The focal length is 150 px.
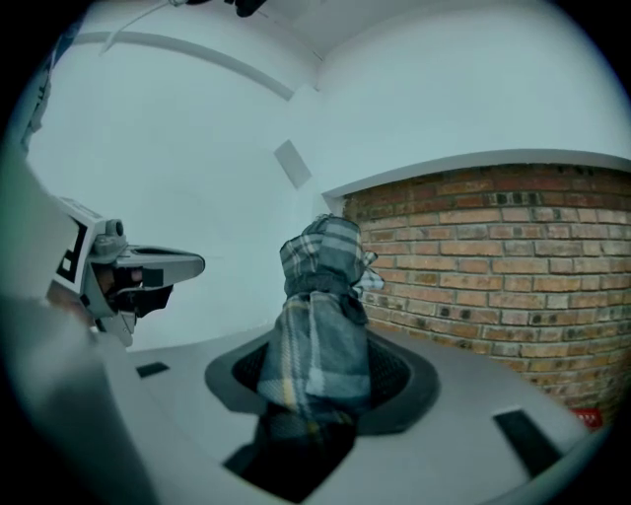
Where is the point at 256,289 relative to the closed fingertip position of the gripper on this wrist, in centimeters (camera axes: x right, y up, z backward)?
(-28.3, -12.8, -54.2)

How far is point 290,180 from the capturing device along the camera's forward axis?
78.6cm

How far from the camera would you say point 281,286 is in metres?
0.746

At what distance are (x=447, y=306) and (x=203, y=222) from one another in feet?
3.213

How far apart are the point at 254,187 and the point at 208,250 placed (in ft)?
1.156

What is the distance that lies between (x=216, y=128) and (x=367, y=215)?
0.840 meters

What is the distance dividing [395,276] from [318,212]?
468 millimetres

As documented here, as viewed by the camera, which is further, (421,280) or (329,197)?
(329,197)

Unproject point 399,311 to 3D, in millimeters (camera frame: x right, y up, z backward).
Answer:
(339, -255, -555)

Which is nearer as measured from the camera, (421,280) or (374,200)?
(421,280)

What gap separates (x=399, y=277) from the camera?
57.4cm

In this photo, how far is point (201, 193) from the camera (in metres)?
0.479

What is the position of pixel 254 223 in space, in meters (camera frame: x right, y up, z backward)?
(-0.298, 0.127, -0.650)

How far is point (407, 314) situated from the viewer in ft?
1.738

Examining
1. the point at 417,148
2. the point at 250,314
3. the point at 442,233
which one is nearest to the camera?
the point at 417,148

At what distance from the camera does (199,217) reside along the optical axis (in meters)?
0.479

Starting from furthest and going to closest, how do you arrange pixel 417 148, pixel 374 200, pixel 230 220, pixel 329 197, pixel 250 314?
pixel 329 197
pixel 374 200
pixel 250 314
pixel 230 220
pixel 417 148

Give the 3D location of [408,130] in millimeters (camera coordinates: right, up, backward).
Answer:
(339, 456, -420)

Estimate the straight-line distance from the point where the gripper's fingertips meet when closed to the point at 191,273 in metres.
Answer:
0.155

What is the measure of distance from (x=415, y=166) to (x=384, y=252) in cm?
37.2

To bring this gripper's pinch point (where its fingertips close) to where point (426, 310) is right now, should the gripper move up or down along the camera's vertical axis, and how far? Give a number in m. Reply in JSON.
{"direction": "down", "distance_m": 0.178}

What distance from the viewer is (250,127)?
1.968 ft

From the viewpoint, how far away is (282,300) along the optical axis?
74.7cm

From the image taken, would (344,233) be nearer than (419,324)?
Yes

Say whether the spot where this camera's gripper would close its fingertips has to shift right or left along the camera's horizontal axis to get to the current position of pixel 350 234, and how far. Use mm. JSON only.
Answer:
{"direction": "right", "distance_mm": 30}

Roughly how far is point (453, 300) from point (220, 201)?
3.233 ft

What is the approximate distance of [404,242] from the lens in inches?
22.60
